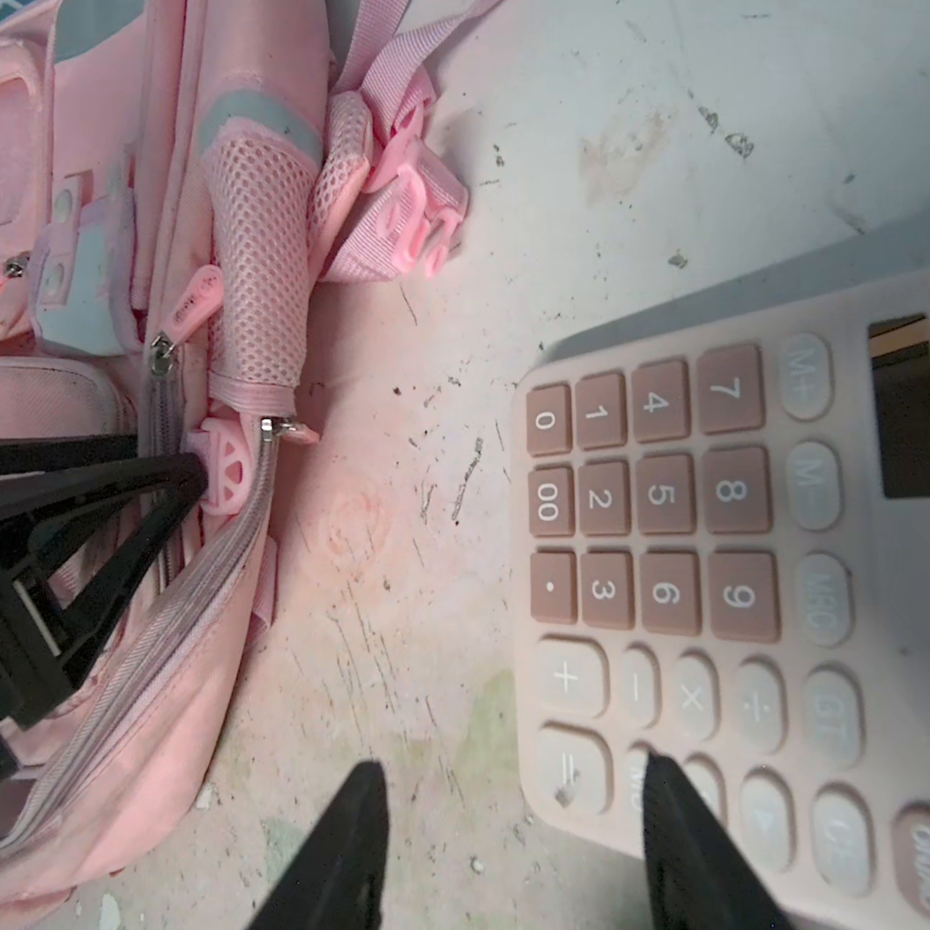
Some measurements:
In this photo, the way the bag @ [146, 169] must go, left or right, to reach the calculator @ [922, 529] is right.
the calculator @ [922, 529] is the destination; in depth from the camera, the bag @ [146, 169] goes closer
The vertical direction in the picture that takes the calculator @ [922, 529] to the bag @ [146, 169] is up.
